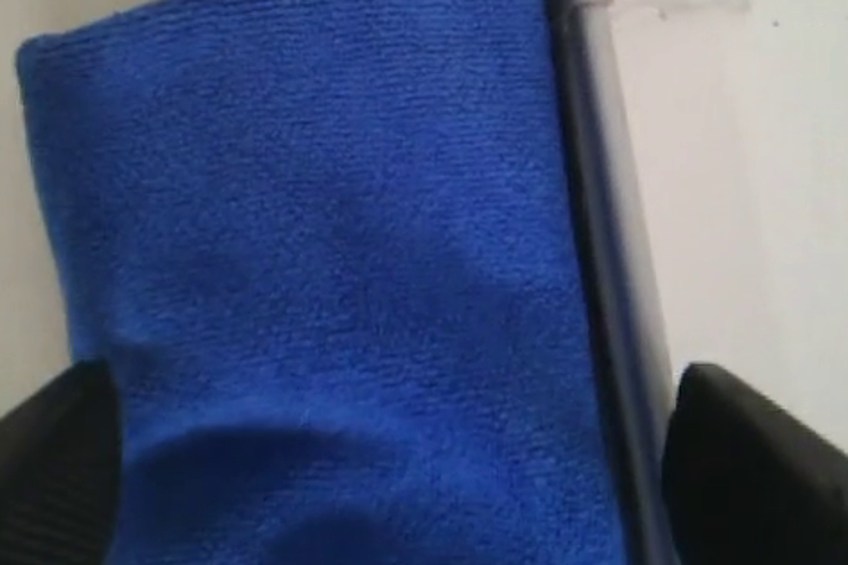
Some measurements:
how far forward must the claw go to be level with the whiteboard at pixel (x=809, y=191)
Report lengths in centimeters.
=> 5.0 centimetres.
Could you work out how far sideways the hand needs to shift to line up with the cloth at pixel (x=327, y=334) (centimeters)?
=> Left: 1.1 centimetres.
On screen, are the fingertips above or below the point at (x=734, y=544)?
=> Above.
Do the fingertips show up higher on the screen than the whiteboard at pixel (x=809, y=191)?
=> No.
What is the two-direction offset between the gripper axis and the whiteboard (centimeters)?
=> Right: 7.4 centimetres and up: 1.5 centimetres.
